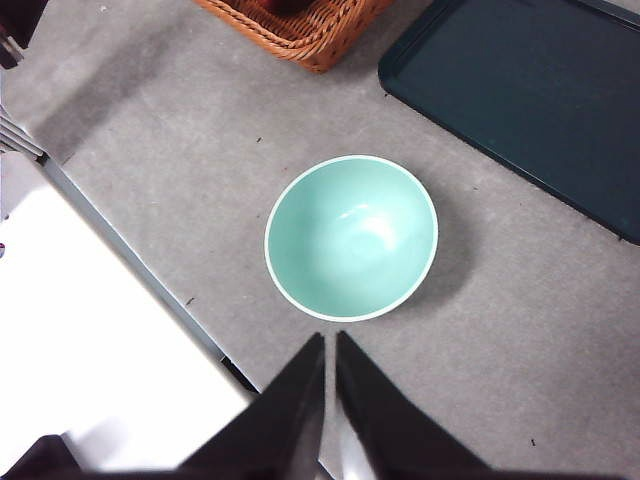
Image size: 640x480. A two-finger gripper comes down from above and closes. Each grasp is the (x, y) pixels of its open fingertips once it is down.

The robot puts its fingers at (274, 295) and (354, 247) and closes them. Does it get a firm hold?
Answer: Yes

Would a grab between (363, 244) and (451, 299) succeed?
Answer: Yes

